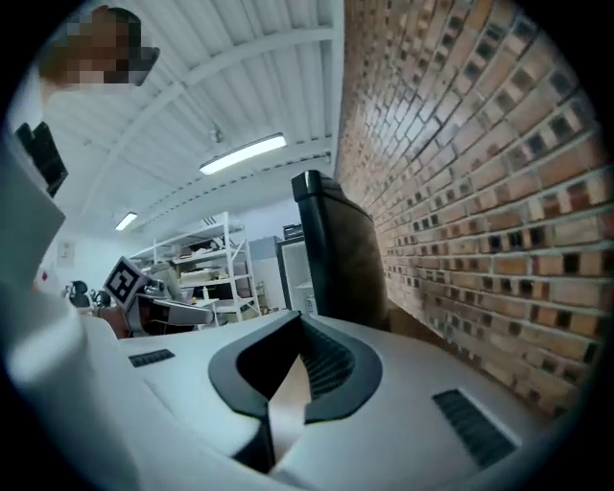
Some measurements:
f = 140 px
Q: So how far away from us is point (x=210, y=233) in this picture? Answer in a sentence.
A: Looking through the camera, point (x=210, y=233) is about 2.3 m away.
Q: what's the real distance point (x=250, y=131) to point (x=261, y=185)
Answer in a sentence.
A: Point (x=250, y=131) and point (x=261, y=185) are 1.1 m apart.
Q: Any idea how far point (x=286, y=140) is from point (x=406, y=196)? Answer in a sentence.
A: Taking depth into account, point (x=286, y=140) and point (x=406, y=196) are 2.1 m apart.
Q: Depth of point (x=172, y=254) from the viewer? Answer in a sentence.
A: The z-distance from the camera to point (x=172, y=254) is 2.5 m.
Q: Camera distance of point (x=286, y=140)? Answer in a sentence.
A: The distance between the camera and point (x=286, y=140) comes out to 2.0 m.
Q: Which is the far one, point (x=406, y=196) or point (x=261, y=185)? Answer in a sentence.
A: Of point (x=406, y=196) and point (x=261, y=185), the more distant from the viewpoint is point (x=261, y=185).
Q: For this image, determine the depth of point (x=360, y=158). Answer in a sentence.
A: The estimated depth of point (x=360, y=158) from the camera is 1.1 m.
